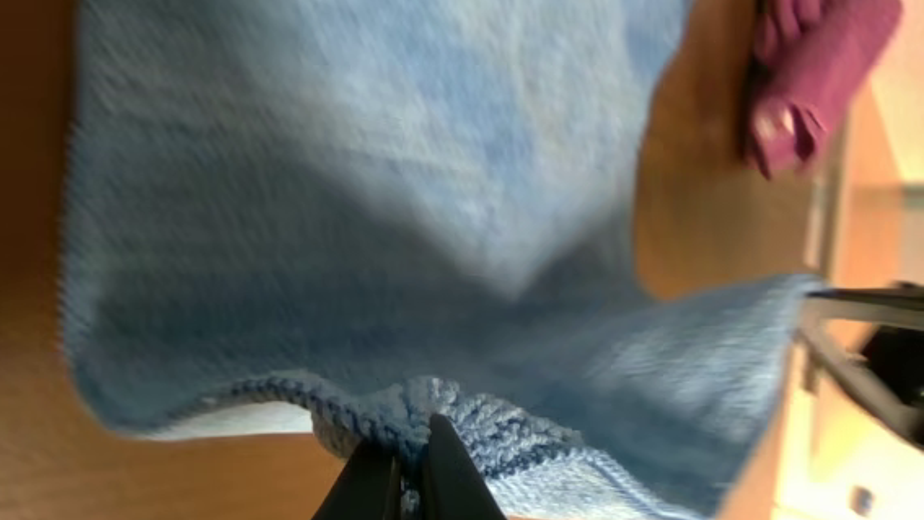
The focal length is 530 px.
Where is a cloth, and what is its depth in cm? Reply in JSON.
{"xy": [828, 23], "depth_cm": 44.6}
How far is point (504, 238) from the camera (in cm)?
23.0
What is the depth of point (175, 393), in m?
0.14
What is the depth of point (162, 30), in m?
0.13
